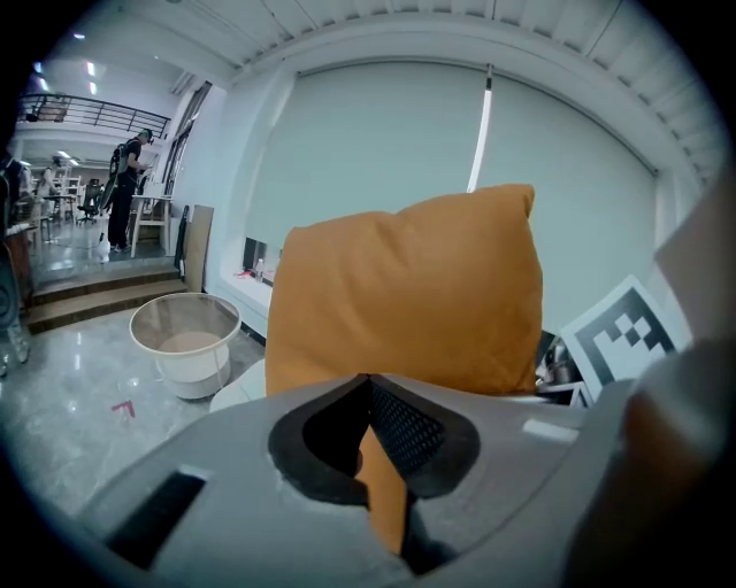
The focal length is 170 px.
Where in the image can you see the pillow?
(408, 292)

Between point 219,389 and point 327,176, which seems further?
point 327,176

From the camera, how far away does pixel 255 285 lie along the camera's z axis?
57.29 inches

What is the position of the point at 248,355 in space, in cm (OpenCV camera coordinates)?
(-92.9, 50.3, 115.7)

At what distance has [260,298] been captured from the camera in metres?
1.292

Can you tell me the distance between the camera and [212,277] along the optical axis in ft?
4.809

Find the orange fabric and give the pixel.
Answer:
(381, 488)

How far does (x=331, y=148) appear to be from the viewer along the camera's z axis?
1.036 metres

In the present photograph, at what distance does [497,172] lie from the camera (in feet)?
2.444

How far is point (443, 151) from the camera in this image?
819mm

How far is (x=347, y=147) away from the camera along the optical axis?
997 mm

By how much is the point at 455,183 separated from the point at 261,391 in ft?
4.853

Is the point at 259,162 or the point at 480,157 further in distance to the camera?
the point at 259,162

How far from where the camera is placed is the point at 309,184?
113.7 cm

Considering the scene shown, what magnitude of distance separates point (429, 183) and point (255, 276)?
168.9cm

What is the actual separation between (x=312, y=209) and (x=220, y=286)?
1.229 m

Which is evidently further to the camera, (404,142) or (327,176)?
(327,176)

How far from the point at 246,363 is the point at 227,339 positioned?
0.545 metres

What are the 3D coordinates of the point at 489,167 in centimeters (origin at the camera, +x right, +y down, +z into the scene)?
(71.0, -72.9, 75.4)
